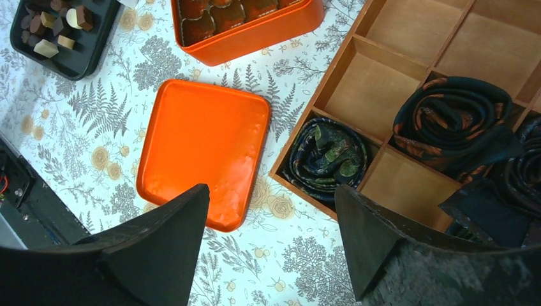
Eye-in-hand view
<question>Which sits closer to the camera, the point at x=159, y=153 or the point at x=364, y=170, in this frame?</question>
<answer>point at x=364, y=170</answer>
<question>Guess how far the point at x=50, y=30 is from the lens. (Unit: centimeters) Leave out the unit.</question>
<answer>52.4</answer>
<question>Assess if the point at x=416, y=29 is at a larger distance from the camera than the point at x=173, y=210. True or false?</question>
<answer>true</answer>
<question>Does the point at x=173, y=132 fall at a range of less than 80 centimetres from the camera? True or false?</question>
<answer>true</answer>
<question>Report the depth value at the point at x=442, y=23. (Unit: centimeters) Leave out the unit.</question>
<answer>29.4</answer>
